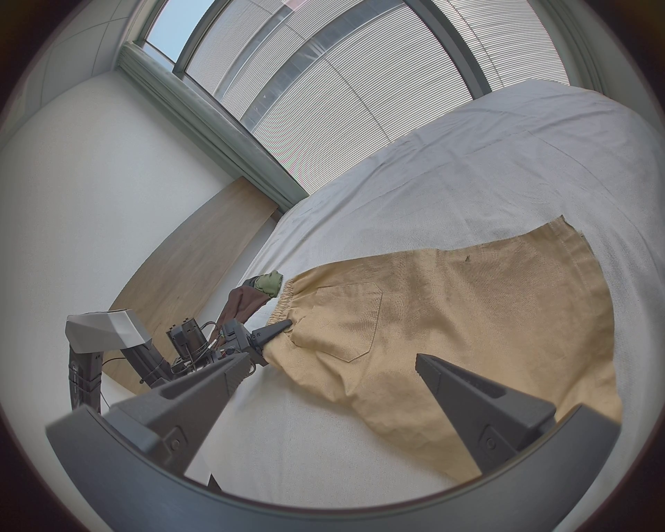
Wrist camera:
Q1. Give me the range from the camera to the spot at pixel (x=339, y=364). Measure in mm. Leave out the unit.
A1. 204

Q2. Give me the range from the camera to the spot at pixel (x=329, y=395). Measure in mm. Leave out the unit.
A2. 185

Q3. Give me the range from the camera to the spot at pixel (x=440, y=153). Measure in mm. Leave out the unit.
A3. 413

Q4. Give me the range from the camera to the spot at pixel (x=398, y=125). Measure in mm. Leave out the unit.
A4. 888

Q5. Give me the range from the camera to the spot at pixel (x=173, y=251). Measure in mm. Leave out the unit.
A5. 760

